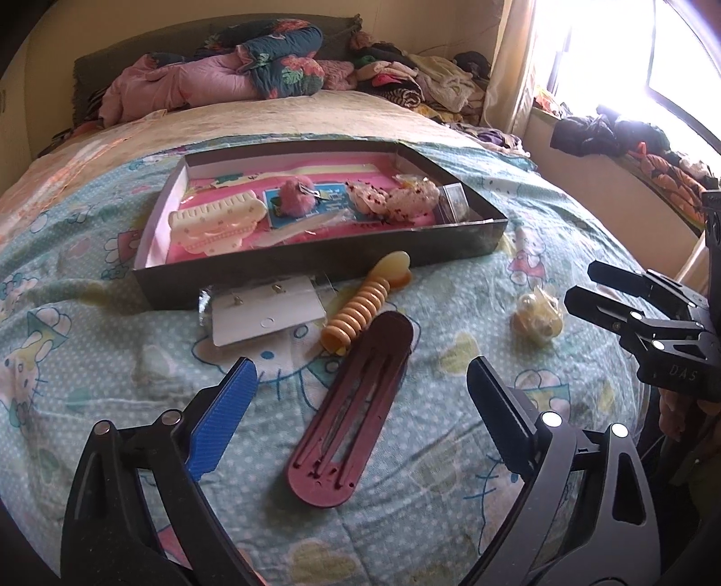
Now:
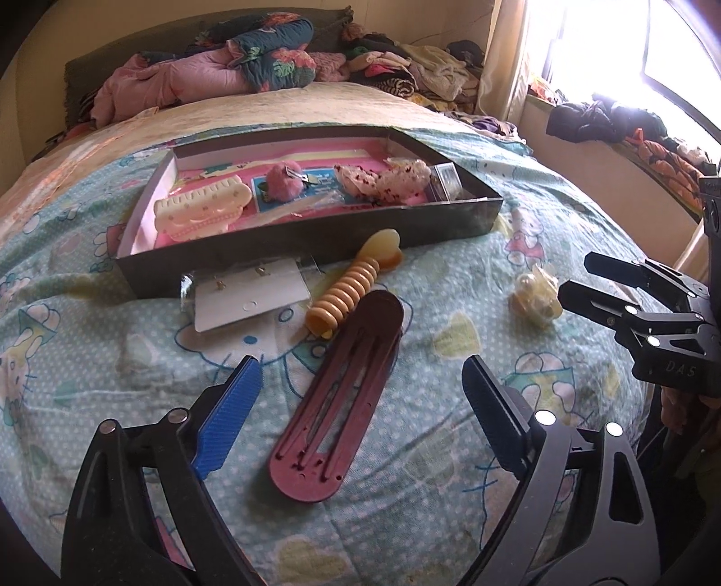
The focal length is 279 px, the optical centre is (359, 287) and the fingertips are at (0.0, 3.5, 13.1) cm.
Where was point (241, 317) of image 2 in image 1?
[259, 333]
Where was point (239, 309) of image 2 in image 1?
[256, 325]
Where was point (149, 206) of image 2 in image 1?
[163, 217]
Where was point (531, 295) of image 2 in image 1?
[532, 315]
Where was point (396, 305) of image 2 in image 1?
[406, 325]
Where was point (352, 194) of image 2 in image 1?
[363, 212]
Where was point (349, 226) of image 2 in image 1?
[361, 246]
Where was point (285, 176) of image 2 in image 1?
[298, 193]
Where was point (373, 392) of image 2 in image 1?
[383, 406]
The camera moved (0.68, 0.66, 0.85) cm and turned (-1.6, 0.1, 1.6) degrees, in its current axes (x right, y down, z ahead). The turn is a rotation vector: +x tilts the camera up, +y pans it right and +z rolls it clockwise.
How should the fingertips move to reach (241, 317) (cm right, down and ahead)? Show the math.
Match in image 1: (259, 333)
Lens distortion: too large to triangulate
Estimated depth ≈ 12.9 cm
Right of the camera ≈ -5.9 cm
Down from the camera ≈ 1.5 cm
Offset = (right, down, depth) - fingertips = (-5.9, 1.5, 12.9) - (0.0, 3.5, 13.1) = (-5.9, -2.0, -0.2) cm
Is that point where the fingertips would close? no
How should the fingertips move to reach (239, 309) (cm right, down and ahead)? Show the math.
Match in image 1: (256, 325)
Lens distortion: too large to triangulate
Estimated depth ≈ 13.2 cm
Right of the camera ≈ -6.1 cm
Down from the camera ≈ 1.1 cm
Offset = (right, down, depth) - fingertips = (-6.1, 1.1, 13.2) - (0.0, 3.5, 13.1) = (-6.1, -2.4, 0.1) cm
Is that point where the fingertips would close? no
